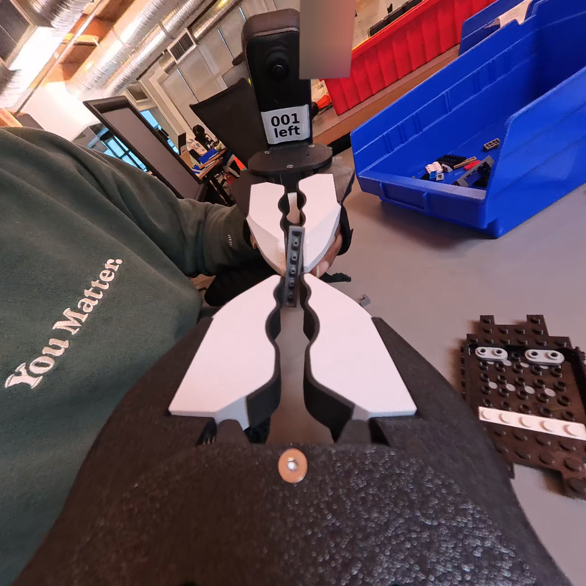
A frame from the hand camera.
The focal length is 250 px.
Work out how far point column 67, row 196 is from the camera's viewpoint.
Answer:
26.0cm, roughly.
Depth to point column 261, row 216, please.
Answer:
Point column 261, row 216 sits about 16.5cm away.
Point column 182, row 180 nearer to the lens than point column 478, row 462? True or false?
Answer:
false
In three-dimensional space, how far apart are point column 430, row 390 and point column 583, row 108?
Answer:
It's about 23.7cm.
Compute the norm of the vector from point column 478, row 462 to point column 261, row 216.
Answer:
15.5cm
